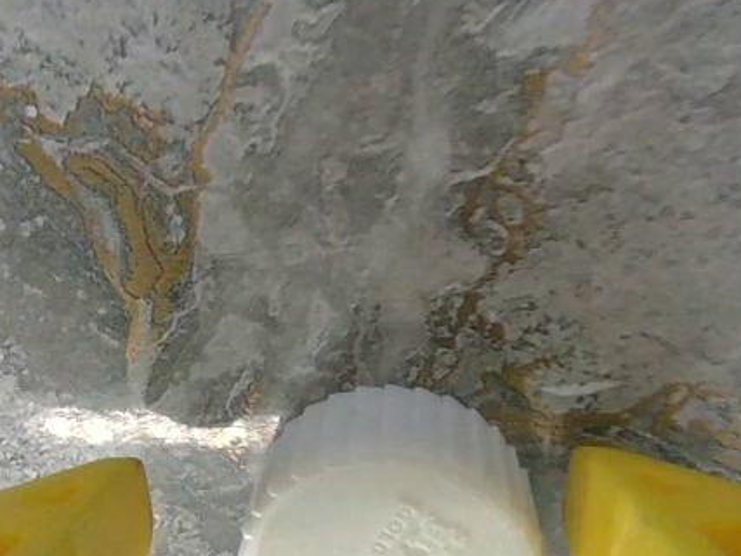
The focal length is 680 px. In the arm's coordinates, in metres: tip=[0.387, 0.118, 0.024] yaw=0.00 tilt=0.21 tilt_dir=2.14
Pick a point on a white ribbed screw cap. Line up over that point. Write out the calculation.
White ribbed screw cap: pixel (391, 523)
Going straight down, the gripper lands at: (357, 485)
Offset right in the image ~ 0.005 m
Offset up in the image ~ -0.001 m
Image right, in the arm's axes = (cos(yaw), sin(yaw)) = (cos(0.00), sin(0.00)) = (1.000, 0.000)
Image up, in the arm's axes = (-sin(yaw), cos(yaw)) = (0.000, 1.000)
Move = offset right * image right + offset up * image up = 0.005 * (1.000, 0.000) + (-0.001) * (0.000, 1.000) = (0.005, -0.001) m
Goal = tip + move = (0.387, 0.118) + (0.005, -0.001) = (0.392, 0.117) m
Length of the move = sqrt(0.005**2 + (-0.001)**2) = 0.005 m
Lined up to begin with (within 0.02 m)? 0.005 < 0.02, so yes
